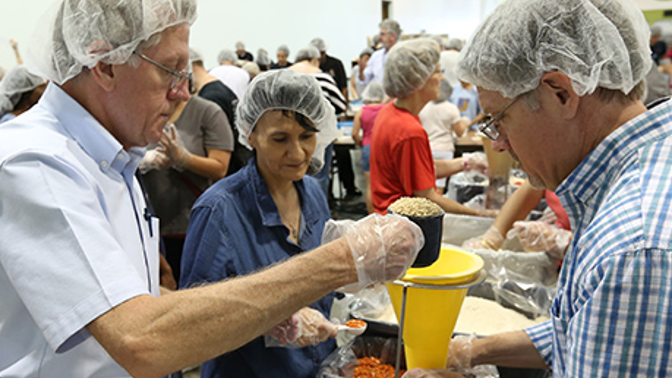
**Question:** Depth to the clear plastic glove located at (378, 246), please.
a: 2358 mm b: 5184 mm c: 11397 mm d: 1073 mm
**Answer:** d

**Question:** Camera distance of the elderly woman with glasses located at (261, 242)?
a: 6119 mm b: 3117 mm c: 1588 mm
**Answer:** c

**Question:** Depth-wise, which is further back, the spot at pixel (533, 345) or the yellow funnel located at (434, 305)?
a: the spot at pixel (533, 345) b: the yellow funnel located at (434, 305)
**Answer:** a

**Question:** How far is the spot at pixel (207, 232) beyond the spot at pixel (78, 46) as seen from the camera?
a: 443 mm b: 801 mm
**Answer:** a

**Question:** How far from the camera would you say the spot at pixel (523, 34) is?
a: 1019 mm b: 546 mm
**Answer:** a

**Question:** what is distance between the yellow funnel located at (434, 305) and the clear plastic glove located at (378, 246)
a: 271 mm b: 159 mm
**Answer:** b

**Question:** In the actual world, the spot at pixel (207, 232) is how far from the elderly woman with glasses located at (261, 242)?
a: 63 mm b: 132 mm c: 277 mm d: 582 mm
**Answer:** b

